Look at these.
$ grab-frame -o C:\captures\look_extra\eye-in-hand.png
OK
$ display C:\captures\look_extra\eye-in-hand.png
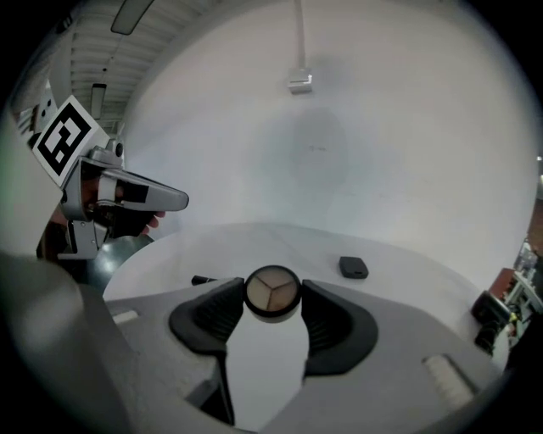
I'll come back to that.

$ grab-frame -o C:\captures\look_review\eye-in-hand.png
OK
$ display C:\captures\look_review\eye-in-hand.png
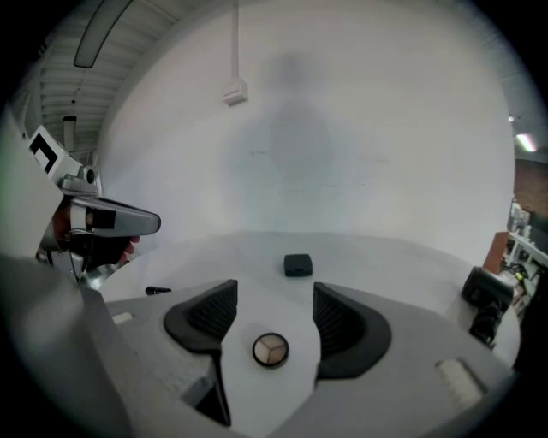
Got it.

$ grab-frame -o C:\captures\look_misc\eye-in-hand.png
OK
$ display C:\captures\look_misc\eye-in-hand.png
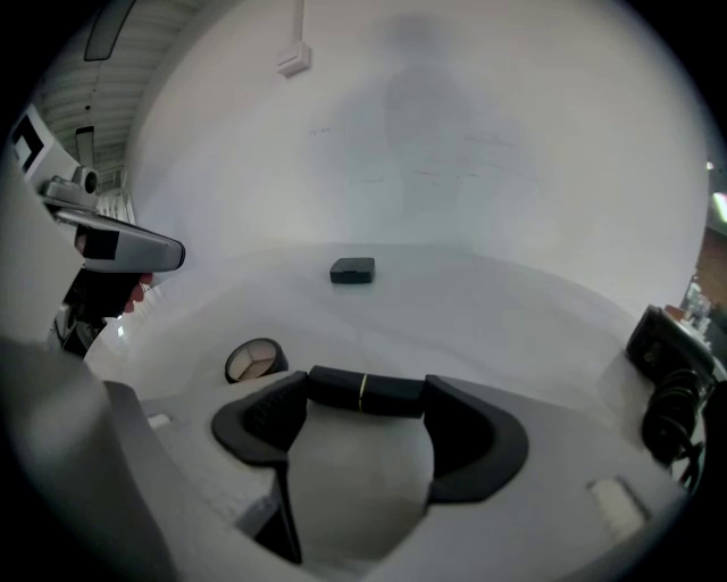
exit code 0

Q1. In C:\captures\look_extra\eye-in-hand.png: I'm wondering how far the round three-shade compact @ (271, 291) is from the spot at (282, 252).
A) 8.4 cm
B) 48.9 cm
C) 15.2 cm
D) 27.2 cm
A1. D) 27.2 cm

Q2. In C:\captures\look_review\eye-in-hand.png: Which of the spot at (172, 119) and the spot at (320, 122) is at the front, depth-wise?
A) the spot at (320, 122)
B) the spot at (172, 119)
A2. A) the spot at (320, 122)

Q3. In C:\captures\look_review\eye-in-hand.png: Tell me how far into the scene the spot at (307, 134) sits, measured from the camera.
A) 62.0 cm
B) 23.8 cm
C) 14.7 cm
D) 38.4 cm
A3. D) 38.4 cm

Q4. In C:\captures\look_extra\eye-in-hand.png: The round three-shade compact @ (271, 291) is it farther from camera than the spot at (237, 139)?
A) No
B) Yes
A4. A) No

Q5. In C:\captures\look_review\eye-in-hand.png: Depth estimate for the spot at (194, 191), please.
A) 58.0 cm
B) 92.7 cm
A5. A) 58.0 cm

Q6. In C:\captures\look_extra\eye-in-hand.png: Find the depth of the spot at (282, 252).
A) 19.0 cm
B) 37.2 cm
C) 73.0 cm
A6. B) 37.2 cm

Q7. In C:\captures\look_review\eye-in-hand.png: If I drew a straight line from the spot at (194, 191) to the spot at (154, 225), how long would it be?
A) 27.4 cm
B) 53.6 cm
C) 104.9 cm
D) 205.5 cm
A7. B) 53.6 cm

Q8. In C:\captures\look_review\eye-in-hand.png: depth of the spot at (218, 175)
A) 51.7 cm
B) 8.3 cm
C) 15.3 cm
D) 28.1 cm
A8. A) 51.7 cm

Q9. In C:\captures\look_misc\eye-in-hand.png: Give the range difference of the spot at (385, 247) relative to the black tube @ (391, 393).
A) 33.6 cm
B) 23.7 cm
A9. A) 33.6 cm

